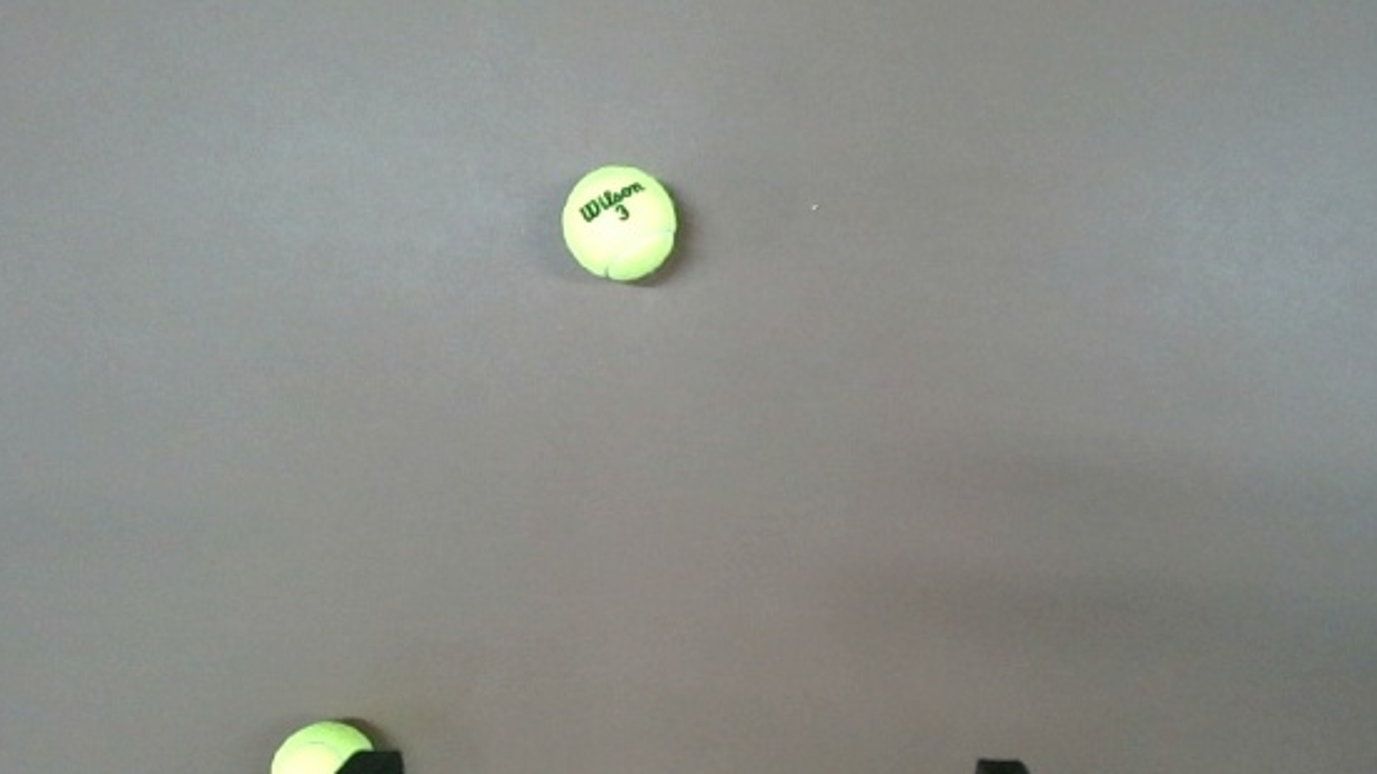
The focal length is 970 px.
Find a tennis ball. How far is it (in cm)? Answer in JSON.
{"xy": [619, 218], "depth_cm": 57.4}
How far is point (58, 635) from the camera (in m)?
0.676
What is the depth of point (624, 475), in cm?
65.4
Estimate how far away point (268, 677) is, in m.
0.678
